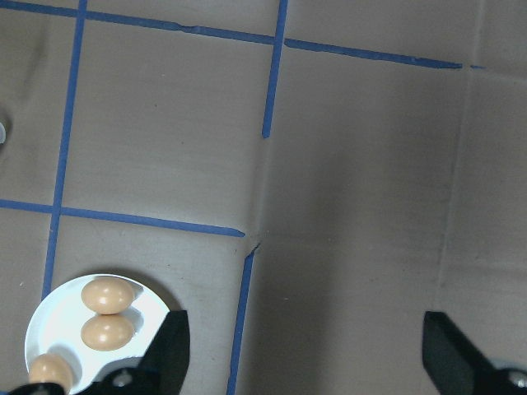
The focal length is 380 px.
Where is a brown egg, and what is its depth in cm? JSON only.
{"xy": [48, 368], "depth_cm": 42.6}
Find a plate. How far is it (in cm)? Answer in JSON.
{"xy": [59, 317], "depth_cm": 45.5}
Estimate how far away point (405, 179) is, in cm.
46.1
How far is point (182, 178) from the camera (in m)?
0.46
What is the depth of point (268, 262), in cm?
46.2
